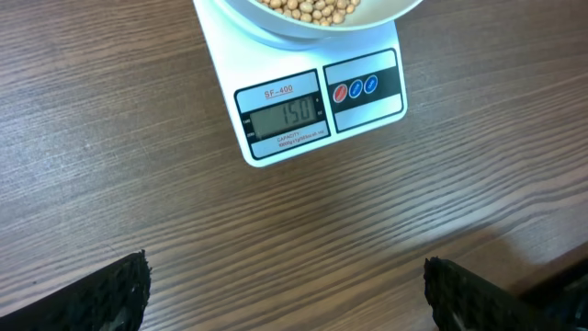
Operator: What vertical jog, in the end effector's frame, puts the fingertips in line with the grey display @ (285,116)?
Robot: up by 0.2 in
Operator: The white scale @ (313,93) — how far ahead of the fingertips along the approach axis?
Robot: 6.6 in
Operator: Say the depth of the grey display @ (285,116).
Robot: 9.2 in
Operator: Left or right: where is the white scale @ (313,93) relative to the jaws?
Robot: right
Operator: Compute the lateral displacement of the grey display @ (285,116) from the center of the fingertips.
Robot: left by 0.3 in
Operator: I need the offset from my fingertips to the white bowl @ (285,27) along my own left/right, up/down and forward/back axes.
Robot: left by 0.2 in, up by 2.7 in, forward by 4.0 in
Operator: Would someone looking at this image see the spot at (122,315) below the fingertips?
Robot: yes
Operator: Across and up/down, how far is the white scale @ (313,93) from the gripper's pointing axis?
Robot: right by 0.6 in, up by 0.8 in
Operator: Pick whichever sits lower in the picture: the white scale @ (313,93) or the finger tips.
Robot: the finger tips
